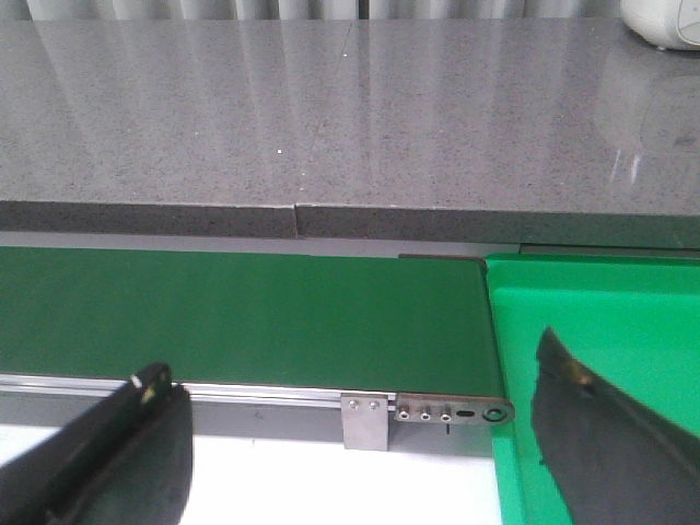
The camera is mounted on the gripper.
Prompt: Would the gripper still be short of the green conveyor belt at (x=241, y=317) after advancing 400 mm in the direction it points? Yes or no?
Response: no

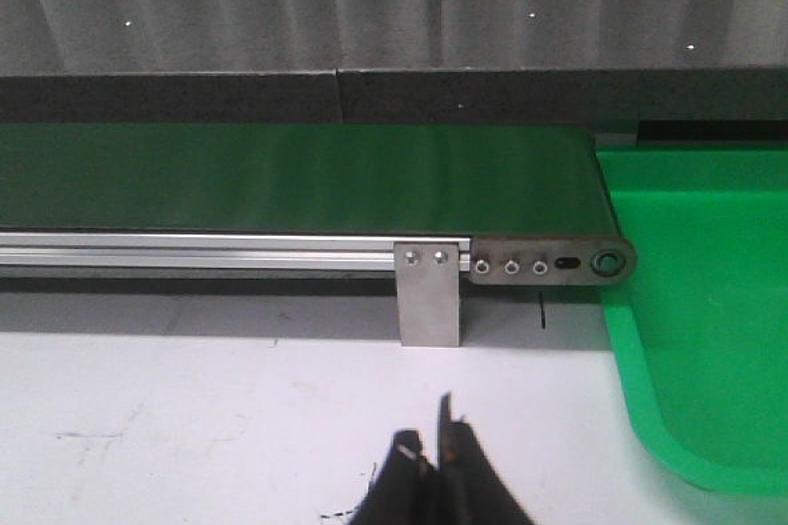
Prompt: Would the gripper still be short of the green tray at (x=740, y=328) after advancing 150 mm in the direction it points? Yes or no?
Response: yes

